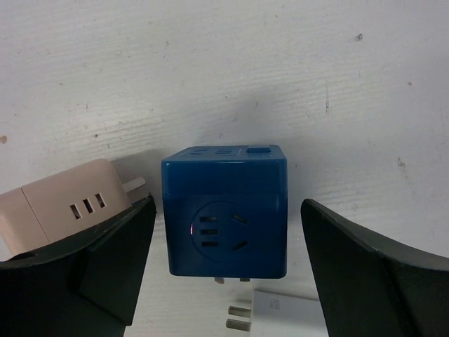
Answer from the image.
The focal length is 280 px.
Operator: Give the straight-line distance between the white plug at <276, 315> and the tool tip. Answer in inches.
Robot: 3.2
Operator: Depth reading at the blue socket cube at <225, 192>? Answer in inches.
Robot: 4.9
